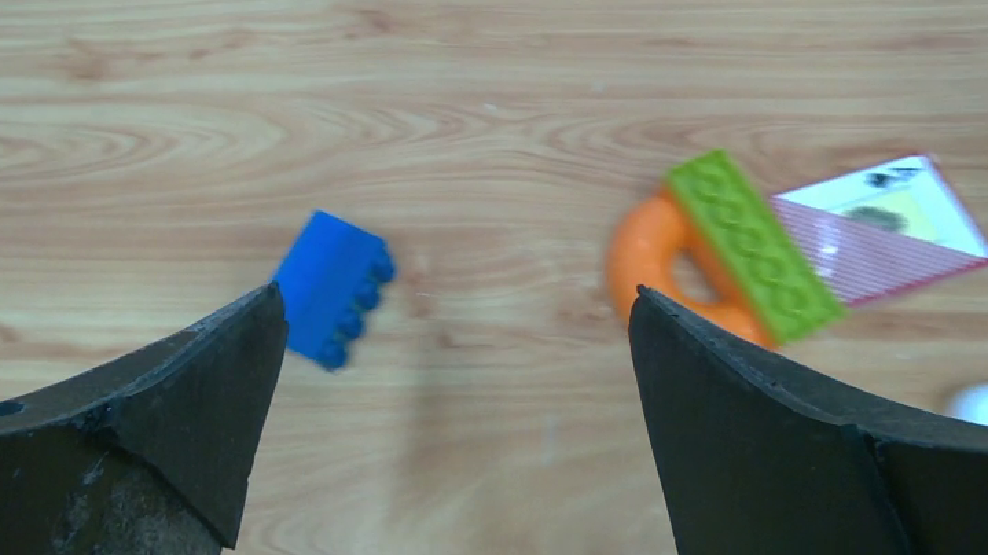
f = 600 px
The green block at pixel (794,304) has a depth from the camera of 0.262 m.
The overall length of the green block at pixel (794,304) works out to 0.095 m.
